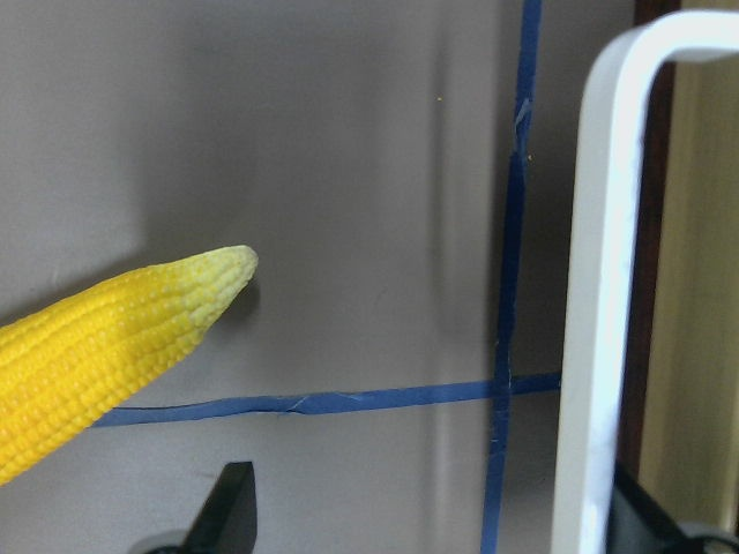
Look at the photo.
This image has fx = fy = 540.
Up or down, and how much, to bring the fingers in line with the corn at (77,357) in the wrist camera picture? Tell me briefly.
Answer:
Target offset 1.0 inches up.
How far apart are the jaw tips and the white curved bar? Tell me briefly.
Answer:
It's 5.2 inches.
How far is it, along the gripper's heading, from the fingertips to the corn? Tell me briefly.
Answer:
1.3 inches from the fingertips.
